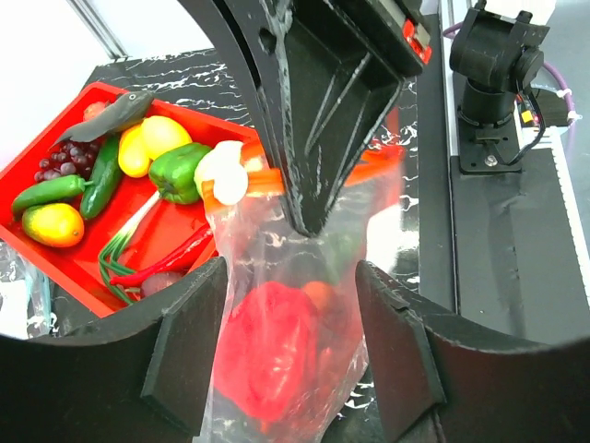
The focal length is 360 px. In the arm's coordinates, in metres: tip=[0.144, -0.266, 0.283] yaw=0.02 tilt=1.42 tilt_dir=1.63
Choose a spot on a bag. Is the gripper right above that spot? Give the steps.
Bag: pixel (306, 293)
Spot straight below the gripper: (311, 302)
Gap right in the picture ≈ -0.002 m
Gap up in the picture ≈ 0.004 m
Picture right, in the arm's axes = (cos(yaw), sin(yaw)) = (cos(0.02), sin(0.02)) = (1.000, 0.020)
Picture up, in the arm's axes = (-sin(yaw), cos(yaw)) = (-0.020, 1.000)
Move = gap right · picture right + gap up · picture up = -0.002 · (1.000, 0.020) + 0.004 · (-0.020, 1.000) = (-0.002, 0.004) m
New position = tip + move = (0.144, -0.266) + (-0.002, 0.004) = (0.142, -0.262) m
Length of the move = √((-0.002)² + 0.004²) = 0.004 m
Lined up (within 0.02 m)? 0.004 < 0.02, so yes
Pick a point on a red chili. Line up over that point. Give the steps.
Red chili: pixel (181, 258)
Spot straight below the gripper: (311, 302)
Gap right in the picture ≈ -0.207 m
Gap up in the picture ≈ 0.139 m
Picture right, in the arm's axes = (cos(yaw), sin(yaw)) = (cos(0.02), sin(0.02)) = (1.000, 0.020)
Picture up, in the arm's axes = (-sin(yaw), cos(yaw)) = (-0.020, 1.000)
Move = gap right · picture right + gap up · picture up = -0.207 · (1.000, 0.020) + 0.139 · (-0.020, 1.000) = (-0.210, 0.135) m
New position = tip + move = (0.144, -0.266) + (-0.210, 0.135) = (-0.066, -0.131) m
Length of the move = √((-0.210)² + 0.135²) = 0.250 m
Lined up already (within 0.02 m)? 0.250 ≥ 0.02, so no
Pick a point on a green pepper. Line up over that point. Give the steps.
Green pepper: pixel (172, 168)
Spot straight below the gripper: (311, 302)
Gap right in the picture ≈ -0.218 m
Gap up in the picture ≈ 0.254 m
Picture right, in the arm's axes = (cos(yaw), sin(yaw)) = (cos(0.02), sin(0.02)) = (1.000, 0.020)
Picture up, in the arm's axes = (-sin(yaw), cos(yaw)) = (-0.020, 1.000)
Move = gap right · picture right + gap up · picture up = -0.218 · (1.000, 0.020) + 0.254 · (-0.020, 1.000) = (-0.223, 0.250) m
New position = tip + move = (0.144, -0.266) + (-0.223, 0.250) = (-0.079, -0.016) m
Length of the move = √((-0.223)² + 0.250²) = 0.335 m
Lined up already (within 0.02 m)? 0.335 ≥ 0.02, so no
